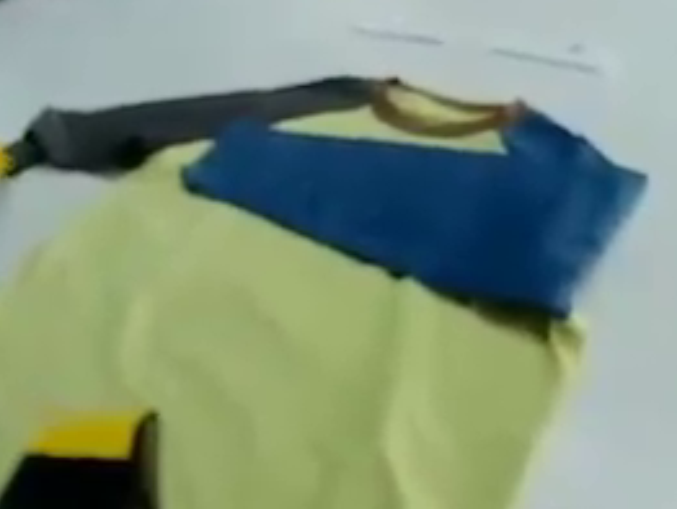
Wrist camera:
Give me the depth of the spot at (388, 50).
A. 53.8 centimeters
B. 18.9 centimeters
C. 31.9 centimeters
A.
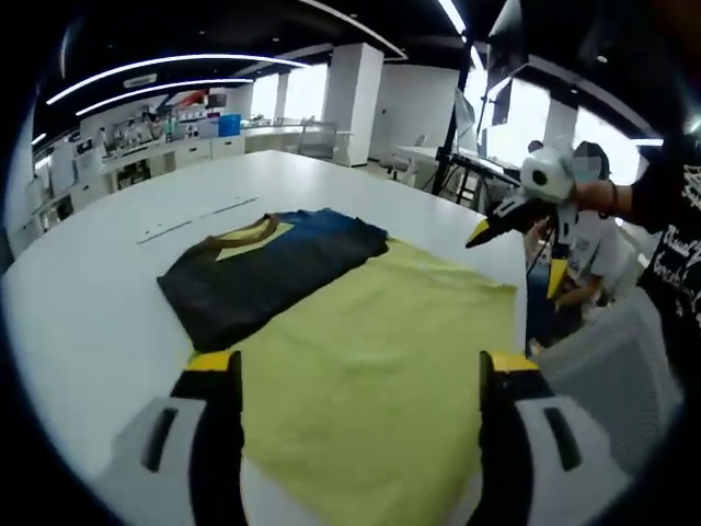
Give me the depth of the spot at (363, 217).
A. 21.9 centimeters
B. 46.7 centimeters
B.
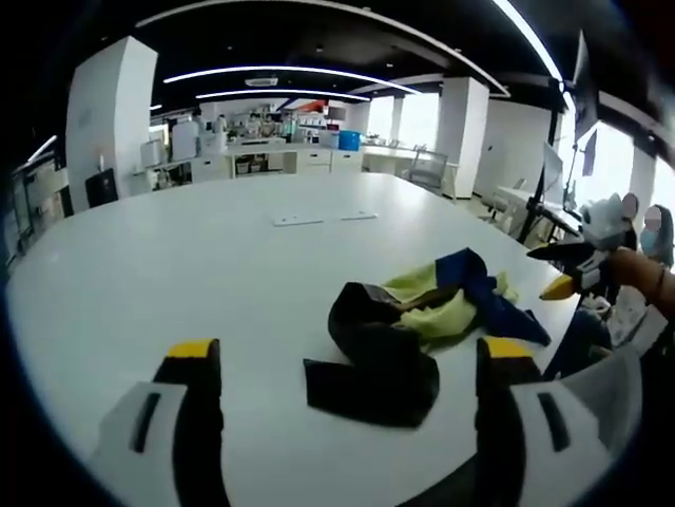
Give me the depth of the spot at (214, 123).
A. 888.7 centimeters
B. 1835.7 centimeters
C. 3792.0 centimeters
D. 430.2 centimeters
D.
